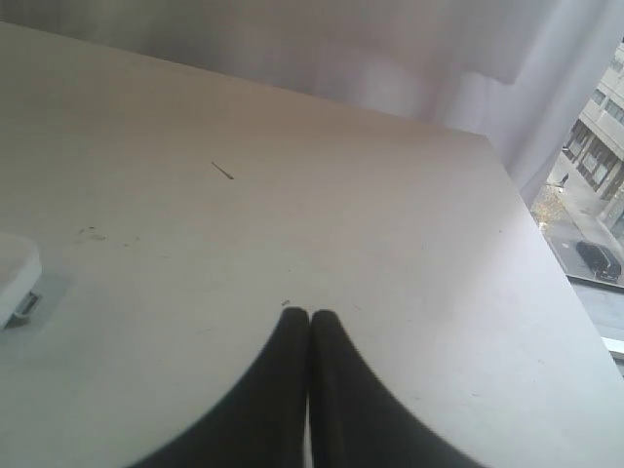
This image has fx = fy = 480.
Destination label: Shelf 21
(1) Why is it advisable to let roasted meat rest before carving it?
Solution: Resting helps the meat retain its juices when it is carved.
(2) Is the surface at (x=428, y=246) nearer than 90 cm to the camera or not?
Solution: Yes.
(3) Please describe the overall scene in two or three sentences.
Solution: A mostly bare, pale tabletop fills the view, with a few small dark marks on it and part of a white object at the left edge. A pale, curtain-like sheet hangs behind the table, and a building is visible outside on the right. The dark fingers of a gripper extend into the view from the bottom.
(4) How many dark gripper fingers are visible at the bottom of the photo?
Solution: There are two dark gripper fingers.
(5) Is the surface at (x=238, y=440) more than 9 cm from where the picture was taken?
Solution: No.
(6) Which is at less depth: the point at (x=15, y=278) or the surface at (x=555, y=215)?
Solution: The point at (x=15, y=278).
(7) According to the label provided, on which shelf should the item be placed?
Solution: The item should be placed on shelf 21.
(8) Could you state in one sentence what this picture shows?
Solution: The picture shows a nearly empty pale table in front of a whitish hanging sheet, seen from above a dark gripper.
